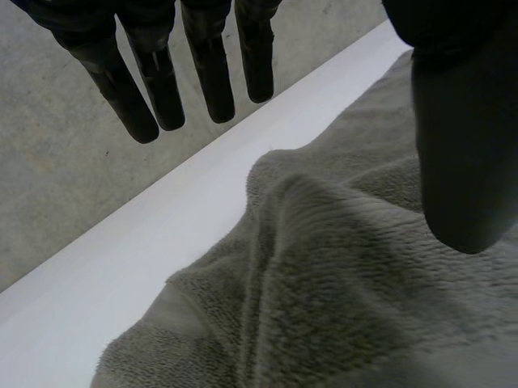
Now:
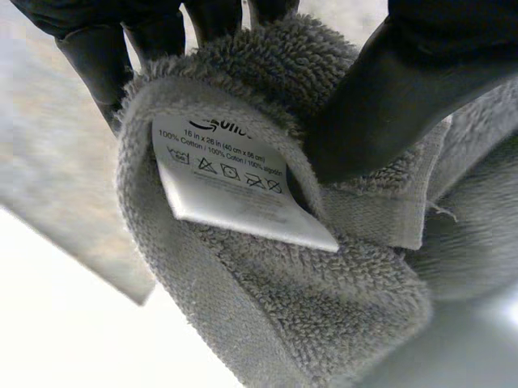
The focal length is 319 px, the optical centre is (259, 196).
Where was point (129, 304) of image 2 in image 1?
out of view
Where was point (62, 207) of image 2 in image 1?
out of view
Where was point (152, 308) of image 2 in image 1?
out of view
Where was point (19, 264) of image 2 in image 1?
out of view
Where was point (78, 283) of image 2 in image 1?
out of view
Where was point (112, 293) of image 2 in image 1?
out of view
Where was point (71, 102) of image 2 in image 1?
out of view
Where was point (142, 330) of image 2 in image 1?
out of view
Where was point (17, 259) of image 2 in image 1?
out of view
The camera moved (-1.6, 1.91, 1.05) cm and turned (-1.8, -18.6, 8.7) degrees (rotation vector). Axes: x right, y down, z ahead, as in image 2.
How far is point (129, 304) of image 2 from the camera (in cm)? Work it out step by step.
In image 1: out of view, so can't triangulate
Depth: about 64.1 cm
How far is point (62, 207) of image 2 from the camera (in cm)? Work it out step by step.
In image 1: out of view, so can't triangulate
Depth: about 61.6 cm
